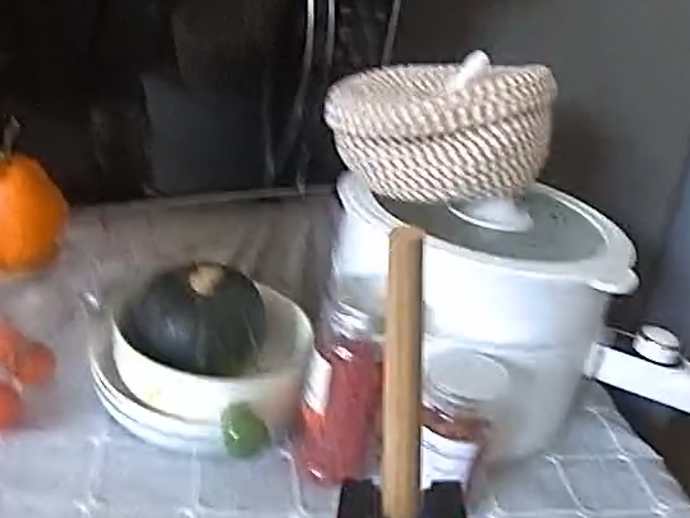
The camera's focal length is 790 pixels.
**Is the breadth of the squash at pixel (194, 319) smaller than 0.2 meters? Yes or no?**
yes

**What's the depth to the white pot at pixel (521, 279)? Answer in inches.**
20.5 inches

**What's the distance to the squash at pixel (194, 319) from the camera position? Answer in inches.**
21.3 inches

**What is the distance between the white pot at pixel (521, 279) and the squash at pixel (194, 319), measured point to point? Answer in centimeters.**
22.8 centimeters

